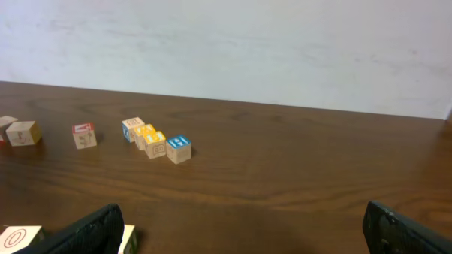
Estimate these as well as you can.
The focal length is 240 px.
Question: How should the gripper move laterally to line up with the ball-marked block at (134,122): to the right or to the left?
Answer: left

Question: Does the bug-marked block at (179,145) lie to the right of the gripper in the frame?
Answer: no

